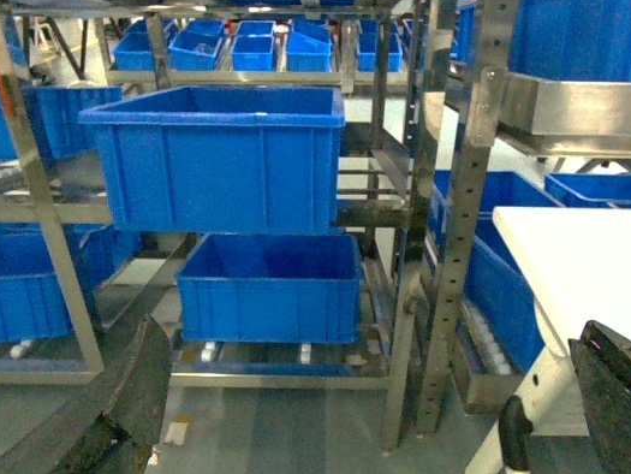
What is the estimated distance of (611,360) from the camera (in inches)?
3.34

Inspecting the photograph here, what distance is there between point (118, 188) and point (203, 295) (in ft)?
1.434

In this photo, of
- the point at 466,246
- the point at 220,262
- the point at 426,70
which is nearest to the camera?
the point at 426,70

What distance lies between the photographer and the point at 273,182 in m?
0.677

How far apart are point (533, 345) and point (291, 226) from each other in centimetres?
51.5

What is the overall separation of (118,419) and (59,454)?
0.46 inches

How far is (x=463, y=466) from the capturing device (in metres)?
1.153

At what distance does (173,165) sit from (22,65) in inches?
13.80

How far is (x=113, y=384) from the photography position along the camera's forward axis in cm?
8.3

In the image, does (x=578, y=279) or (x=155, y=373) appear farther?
(x=578, y=279)

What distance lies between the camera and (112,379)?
85mm

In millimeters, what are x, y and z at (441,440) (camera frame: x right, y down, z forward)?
(317, 515, 1216)

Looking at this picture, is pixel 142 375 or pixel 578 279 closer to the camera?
pixel 142 375

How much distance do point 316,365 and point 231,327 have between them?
0.211 meters

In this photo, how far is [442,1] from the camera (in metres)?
0.695

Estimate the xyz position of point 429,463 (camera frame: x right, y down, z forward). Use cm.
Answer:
(27.4, 54.7, 116.2)

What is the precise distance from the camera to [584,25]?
0.662m

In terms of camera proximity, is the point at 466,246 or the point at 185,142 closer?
the point at 185,142

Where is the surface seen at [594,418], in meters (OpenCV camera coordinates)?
(0.053, 0.035, 0.091)

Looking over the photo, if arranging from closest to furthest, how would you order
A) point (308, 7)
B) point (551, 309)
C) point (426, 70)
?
point (551, 309), point (426, 70), point (308, 7)

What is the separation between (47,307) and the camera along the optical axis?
3.725ft

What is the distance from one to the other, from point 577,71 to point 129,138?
2.087 feet

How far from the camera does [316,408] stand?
4.310 ft
